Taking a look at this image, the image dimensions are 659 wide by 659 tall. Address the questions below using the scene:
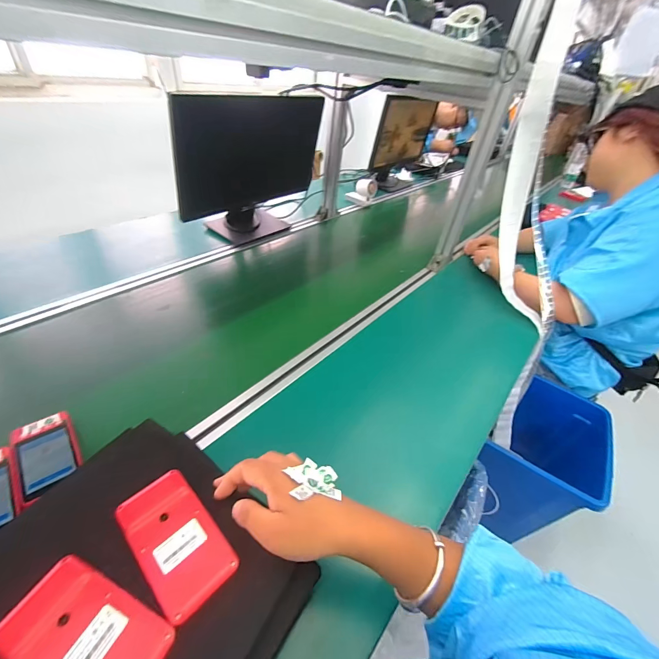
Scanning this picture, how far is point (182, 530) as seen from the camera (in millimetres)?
300

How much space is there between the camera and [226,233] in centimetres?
102.4

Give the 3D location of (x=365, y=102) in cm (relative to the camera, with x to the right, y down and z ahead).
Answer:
(22.8, -143.2, 204.1)

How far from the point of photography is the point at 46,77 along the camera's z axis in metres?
1.642

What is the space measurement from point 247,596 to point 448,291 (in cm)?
73.5

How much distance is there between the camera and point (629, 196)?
770 mm

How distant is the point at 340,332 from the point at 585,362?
27.25 inches

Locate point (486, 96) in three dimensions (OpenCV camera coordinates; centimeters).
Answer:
(35.1, -52.4, 72.6)

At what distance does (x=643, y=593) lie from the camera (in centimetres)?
117.4

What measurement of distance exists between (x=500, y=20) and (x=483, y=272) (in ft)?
1.892

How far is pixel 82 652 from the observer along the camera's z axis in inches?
9.24

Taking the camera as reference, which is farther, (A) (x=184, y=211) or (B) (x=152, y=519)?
(A) (x=184, y=211)

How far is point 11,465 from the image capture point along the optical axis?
0.405 metres

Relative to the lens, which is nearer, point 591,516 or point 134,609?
point 134,609

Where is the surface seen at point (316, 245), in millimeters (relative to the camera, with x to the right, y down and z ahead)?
(-47, -305, 1170)

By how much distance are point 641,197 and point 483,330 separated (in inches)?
18.73

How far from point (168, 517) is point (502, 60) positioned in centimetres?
97.3

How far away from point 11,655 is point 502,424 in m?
0.935

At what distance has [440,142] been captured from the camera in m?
2.198

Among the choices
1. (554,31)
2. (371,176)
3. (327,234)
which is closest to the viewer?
(554,31)

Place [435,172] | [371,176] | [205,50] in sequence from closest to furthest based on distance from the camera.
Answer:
1. [205,50]
2. [371,176]
3. [435,172]

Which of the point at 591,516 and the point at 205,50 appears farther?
the point at 591,516

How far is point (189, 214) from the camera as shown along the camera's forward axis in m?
0.835
